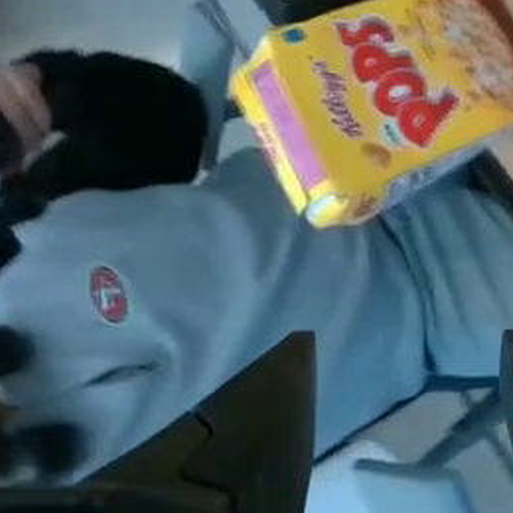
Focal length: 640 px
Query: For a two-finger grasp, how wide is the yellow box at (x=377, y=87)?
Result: 77 mm
